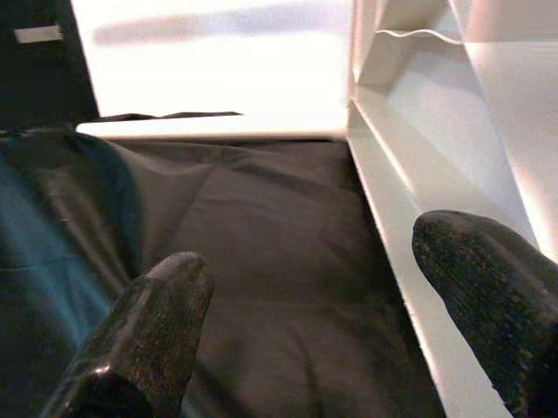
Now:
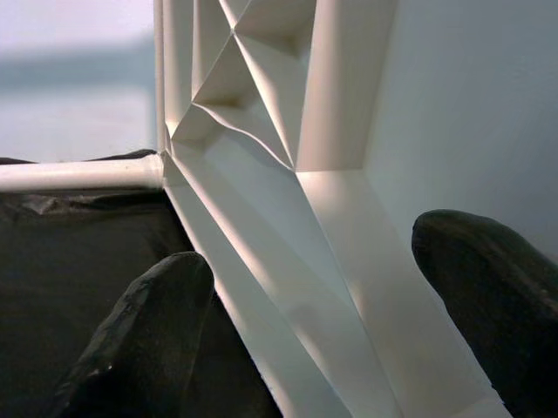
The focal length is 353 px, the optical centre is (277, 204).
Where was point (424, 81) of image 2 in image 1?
out of view
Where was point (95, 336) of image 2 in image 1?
on the gripper
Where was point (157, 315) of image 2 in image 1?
on the gripper
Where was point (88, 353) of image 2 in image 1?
on the gripper
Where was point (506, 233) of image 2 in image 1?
on the gripper
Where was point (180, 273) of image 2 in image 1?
on the gripper
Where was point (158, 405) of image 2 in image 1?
on the gripper
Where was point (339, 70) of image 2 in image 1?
out of view
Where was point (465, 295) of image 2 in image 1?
on the gripper
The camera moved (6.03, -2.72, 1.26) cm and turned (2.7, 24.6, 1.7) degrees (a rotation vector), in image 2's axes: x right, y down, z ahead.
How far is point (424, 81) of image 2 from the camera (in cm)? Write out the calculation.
Match in image 1: out of view, so can't triangulate
Depth ≈ 11.3 cm
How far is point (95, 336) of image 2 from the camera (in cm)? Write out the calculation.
Match in image 1: it moves with the camera, so can't triangulate
Depth ≈ 6.4 cm
